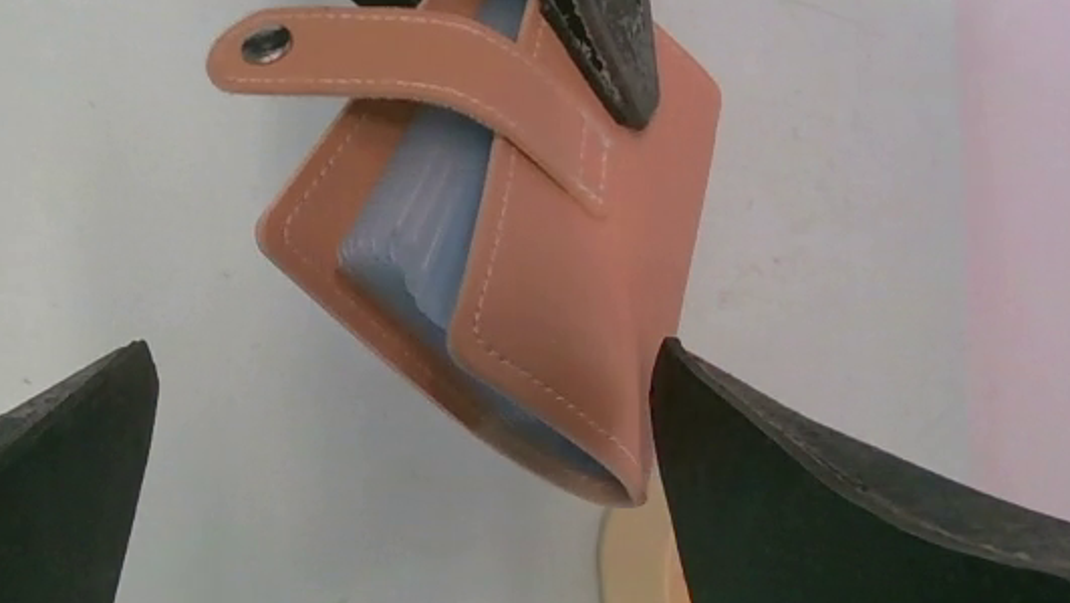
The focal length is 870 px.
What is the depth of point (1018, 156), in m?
0.579
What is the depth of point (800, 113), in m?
0.496
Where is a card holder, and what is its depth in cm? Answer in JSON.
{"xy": [565, 315], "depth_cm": 14.5}
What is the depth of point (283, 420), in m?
0.306
